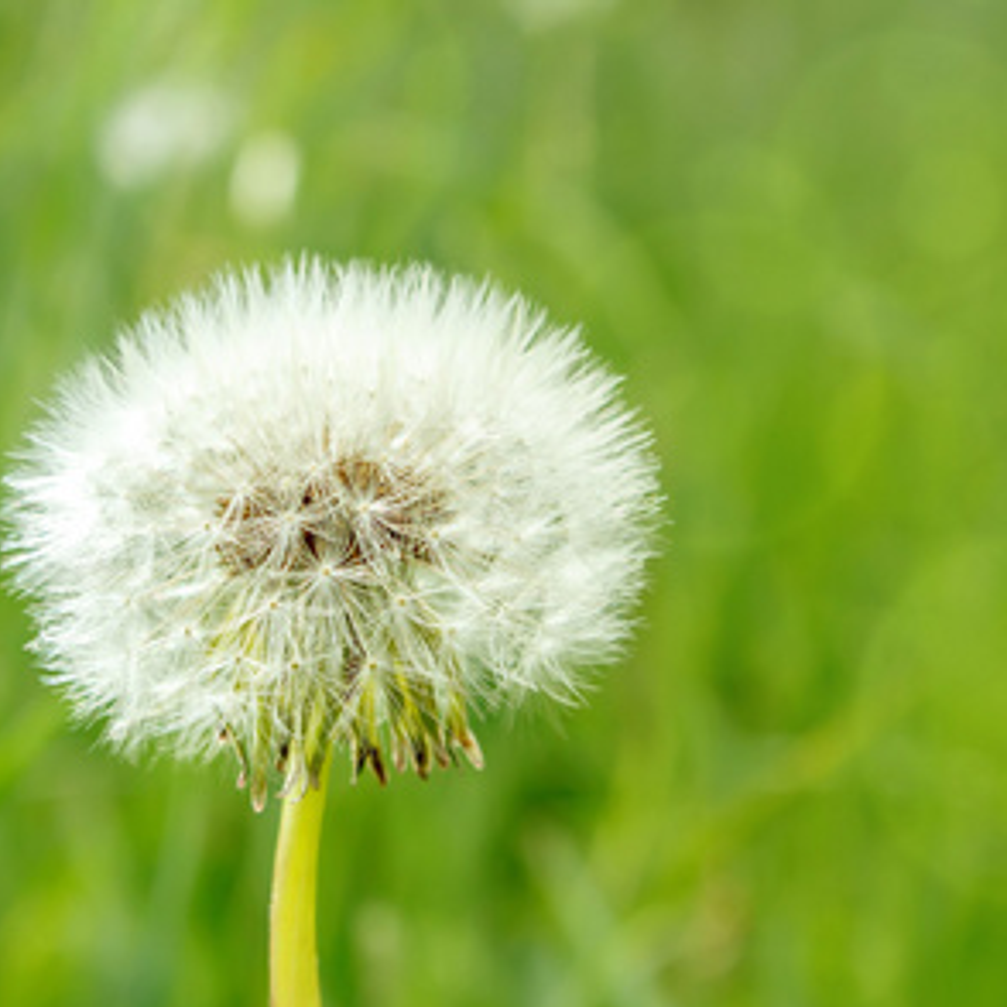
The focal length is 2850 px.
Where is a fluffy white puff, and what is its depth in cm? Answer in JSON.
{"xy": [333, 522], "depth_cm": 19.3}
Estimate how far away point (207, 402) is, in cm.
19.9
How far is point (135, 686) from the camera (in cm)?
18.9
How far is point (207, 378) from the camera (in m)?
0.199
